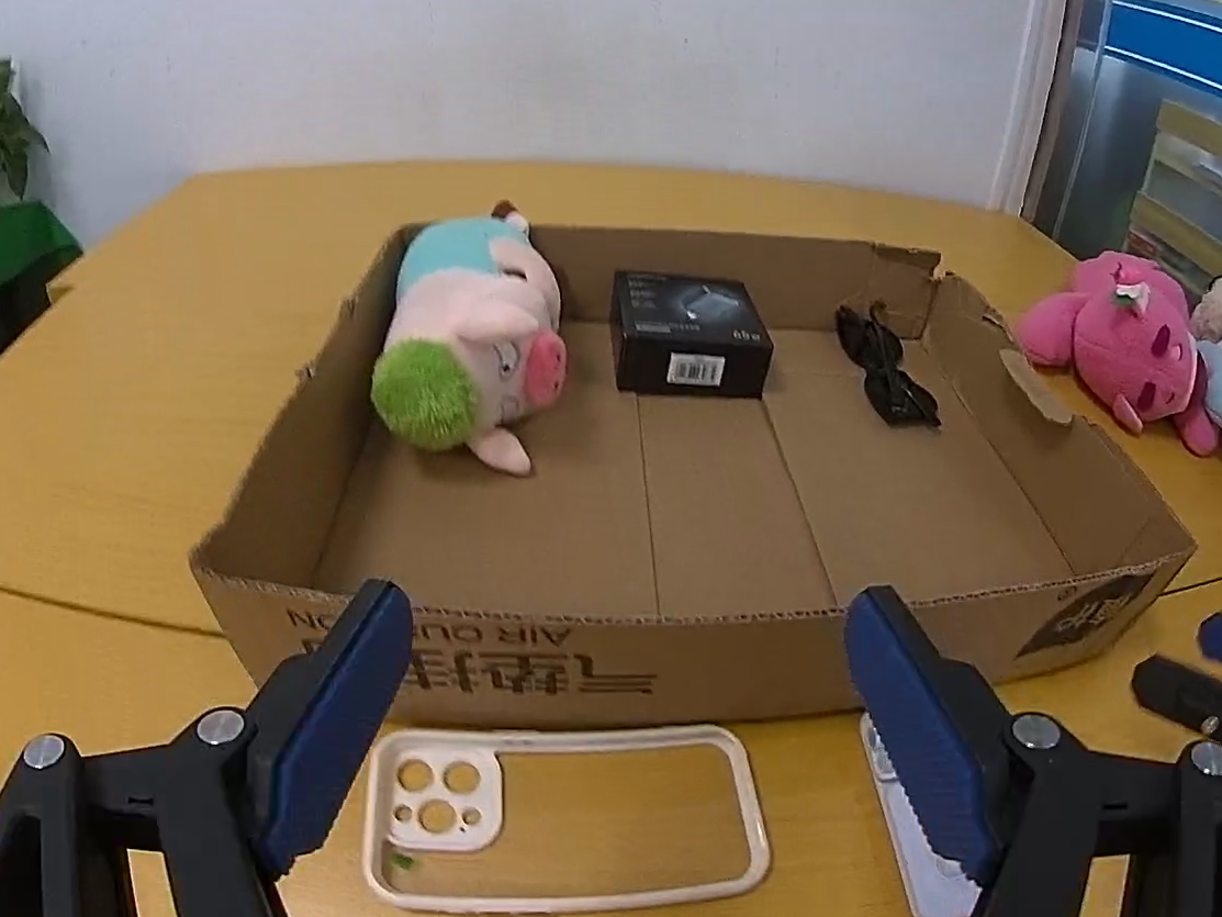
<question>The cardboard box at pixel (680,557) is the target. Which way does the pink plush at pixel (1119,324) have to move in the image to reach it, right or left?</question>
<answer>left</answer>
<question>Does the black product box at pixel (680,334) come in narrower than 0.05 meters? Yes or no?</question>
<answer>No</answer>
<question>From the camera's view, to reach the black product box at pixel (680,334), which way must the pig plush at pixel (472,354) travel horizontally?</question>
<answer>right</answer>
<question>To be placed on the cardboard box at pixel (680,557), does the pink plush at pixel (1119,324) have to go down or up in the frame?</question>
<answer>down</answer>
